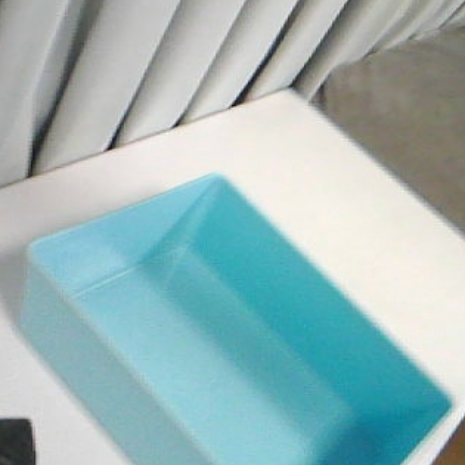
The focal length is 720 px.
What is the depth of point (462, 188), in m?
1.115
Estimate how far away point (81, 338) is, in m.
0.544
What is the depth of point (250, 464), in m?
0.624
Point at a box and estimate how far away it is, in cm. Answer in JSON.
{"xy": [269, 411], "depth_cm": 67.1}
